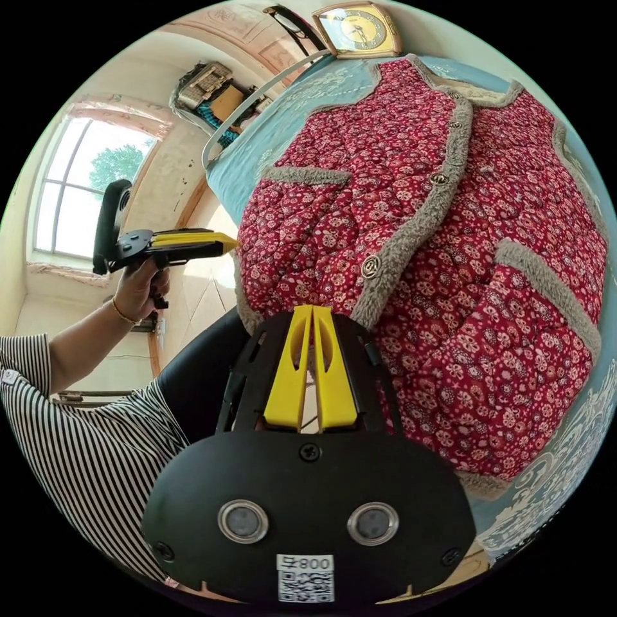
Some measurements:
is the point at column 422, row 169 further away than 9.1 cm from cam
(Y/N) Y
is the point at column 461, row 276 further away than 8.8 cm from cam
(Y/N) Y
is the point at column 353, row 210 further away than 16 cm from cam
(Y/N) Y
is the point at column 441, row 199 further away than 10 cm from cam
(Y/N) Y
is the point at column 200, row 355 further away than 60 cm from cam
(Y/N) N
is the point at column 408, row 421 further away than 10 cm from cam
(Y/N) Y
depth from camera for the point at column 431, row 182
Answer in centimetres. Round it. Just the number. 16
